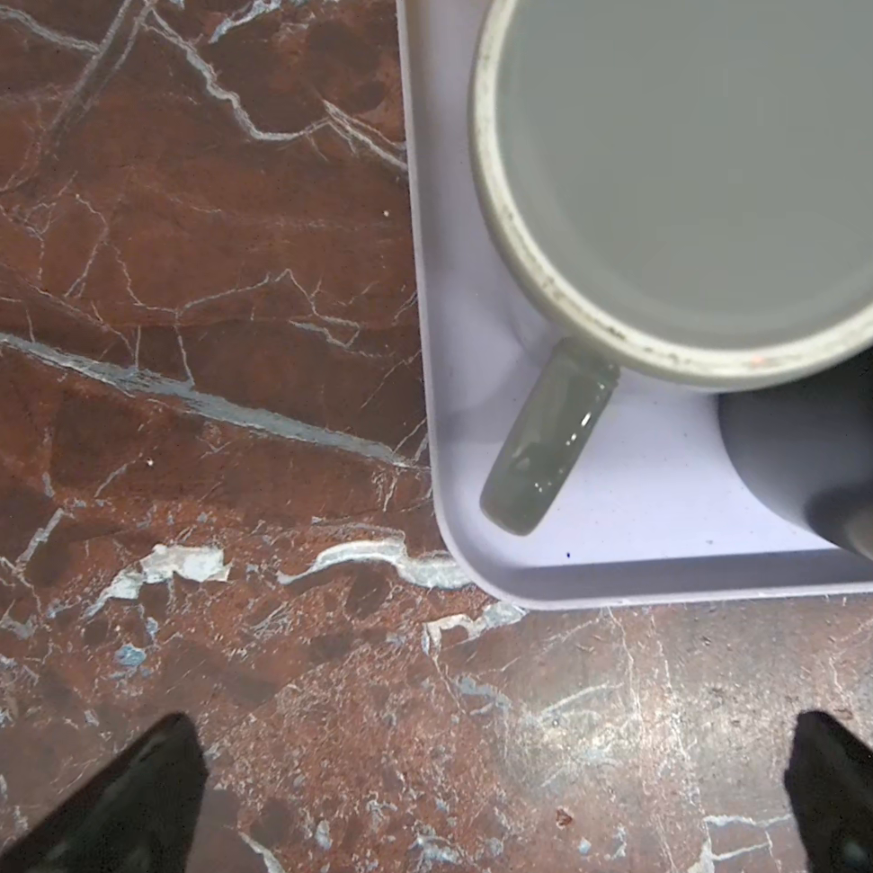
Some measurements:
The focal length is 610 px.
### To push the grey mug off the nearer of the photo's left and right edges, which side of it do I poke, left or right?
left

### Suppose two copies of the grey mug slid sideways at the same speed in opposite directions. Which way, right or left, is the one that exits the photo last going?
left

